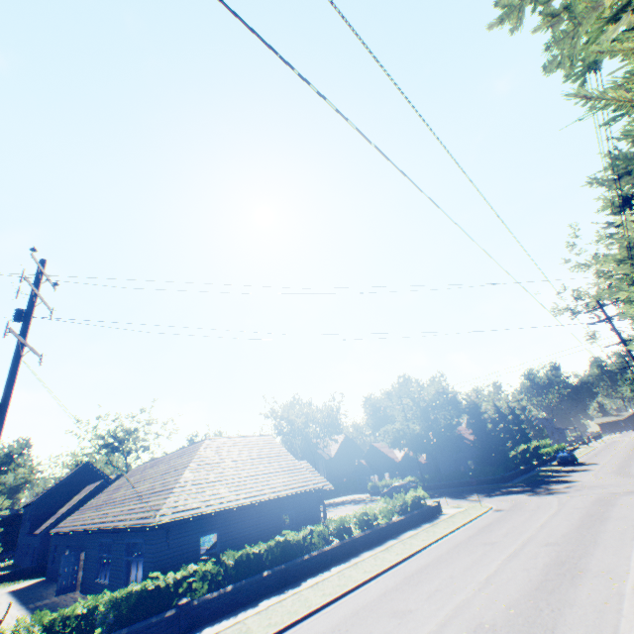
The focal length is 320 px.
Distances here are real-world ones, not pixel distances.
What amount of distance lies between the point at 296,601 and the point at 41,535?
3772 cm

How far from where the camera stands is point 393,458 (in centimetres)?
5581

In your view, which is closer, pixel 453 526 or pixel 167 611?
pixel 167 611

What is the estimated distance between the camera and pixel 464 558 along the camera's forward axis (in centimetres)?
1390

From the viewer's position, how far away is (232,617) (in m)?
11.7

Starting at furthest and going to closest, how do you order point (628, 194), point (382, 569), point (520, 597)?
point (382, 569), point (628, 194), point (520, 597)

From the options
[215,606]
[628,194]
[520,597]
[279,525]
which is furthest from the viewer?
[279,525]

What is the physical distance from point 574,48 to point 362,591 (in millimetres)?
16045

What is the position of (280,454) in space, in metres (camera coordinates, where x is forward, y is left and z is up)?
(23.84, 2.72, -10.32)

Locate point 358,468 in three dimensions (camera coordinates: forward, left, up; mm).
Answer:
(59594, -7729, -28400)

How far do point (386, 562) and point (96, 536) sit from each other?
18238 millimetres

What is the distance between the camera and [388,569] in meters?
14.2

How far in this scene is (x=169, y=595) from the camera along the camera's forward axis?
1180cm

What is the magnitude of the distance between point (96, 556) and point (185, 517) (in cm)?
976

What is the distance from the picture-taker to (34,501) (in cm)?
4072

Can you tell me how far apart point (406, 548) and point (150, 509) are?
44.0ft

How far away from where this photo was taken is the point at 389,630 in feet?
29.8

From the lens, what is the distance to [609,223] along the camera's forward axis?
1117 cm

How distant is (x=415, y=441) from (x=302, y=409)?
22.7 m

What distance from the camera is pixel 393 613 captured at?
1002 centimetres

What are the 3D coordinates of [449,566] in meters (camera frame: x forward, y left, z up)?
(13.27, -5.54, -10.43)

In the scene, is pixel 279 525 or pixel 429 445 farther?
pixel 429 445

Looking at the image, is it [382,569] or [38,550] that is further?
[38,550]
